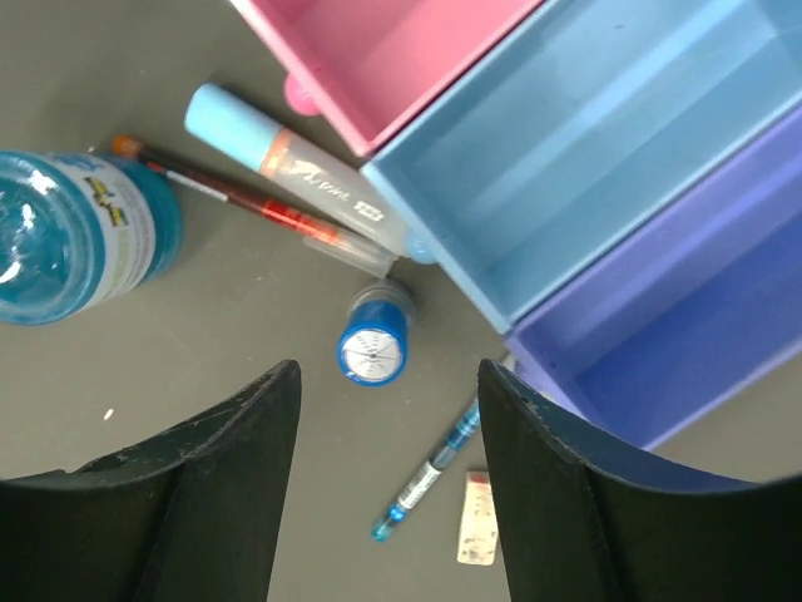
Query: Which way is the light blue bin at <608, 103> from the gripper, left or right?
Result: right
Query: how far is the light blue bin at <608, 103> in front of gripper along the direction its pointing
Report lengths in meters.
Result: 0.128 meters
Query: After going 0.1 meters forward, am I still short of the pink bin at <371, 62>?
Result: yes
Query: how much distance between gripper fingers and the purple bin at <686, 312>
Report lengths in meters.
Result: 0.162 meters
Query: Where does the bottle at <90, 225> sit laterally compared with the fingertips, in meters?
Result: 0.109 meters left
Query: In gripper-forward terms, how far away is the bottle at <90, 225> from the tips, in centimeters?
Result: 5.6 centimeters
